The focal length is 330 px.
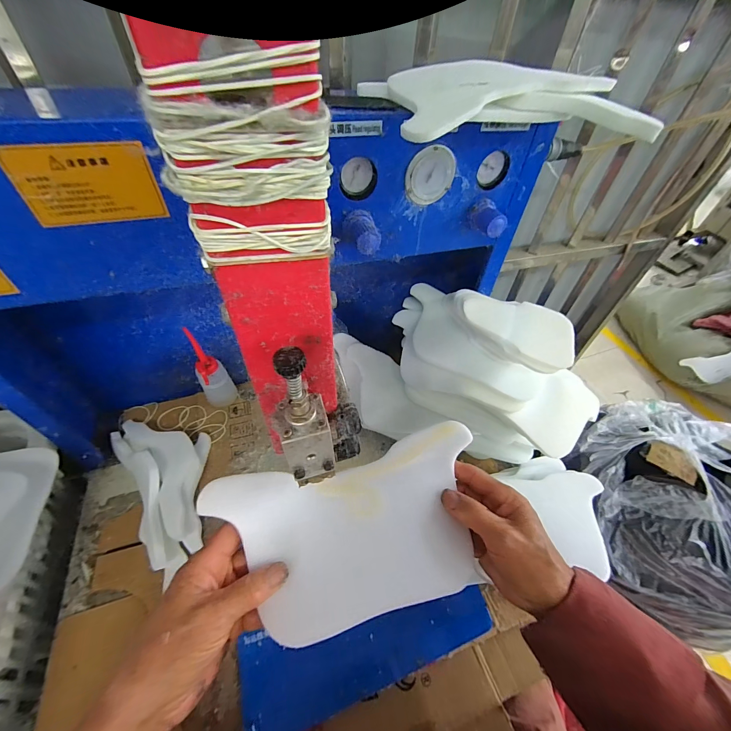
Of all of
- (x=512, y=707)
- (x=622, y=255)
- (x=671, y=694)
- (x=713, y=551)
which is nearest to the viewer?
(x=671, y=694)

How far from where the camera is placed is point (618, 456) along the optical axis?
2.322 ft

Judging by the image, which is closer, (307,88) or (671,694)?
(307,88)

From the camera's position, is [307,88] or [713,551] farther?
[713,551]

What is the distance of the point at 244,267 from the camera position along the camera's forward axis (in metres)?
0.163

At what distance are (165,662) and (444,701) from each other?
33.3cm

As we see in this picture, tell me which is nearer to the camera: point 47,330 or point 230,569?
point 230,569

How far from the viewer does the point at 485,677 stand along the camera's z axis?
1.264ft

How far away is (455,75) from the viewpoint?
1.023 ft

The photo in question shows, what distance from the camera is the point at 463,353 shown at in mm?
469

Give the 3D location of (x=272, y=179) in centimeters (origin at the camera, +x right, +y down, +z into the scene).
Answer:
(-3.9, -7.7, 13.6)

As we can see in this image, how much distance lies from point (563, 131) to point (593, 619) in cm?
66.1

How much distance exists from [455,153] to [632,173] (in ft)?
1.749

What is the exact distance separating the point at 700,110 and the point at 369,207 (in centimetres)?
64.9

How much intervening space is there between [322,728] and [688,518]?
744 millimetres

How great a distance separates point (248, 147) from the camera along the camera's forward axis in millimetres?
127

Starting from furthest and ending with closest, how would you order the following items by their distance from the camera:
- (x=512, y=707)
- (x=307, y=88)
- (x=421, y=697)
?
1. (x=512, y=707)
2. (x=421, y=697)
3. (x=307, y=88)

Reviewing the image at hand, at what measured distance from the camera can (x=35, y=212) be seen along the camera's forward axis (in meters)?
0.272

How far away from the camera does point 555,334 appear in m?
0.433

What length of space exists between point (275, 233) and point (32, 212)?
27.0 cm

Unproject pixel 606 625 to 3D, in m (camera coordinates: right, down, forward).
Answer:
(0.178, 0.192, 0.241)

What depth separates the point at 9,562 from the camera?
13.81 inches

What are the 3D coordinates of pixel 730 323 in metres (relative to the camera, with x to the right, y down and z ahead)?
(1.609, -0.186, 1.439)
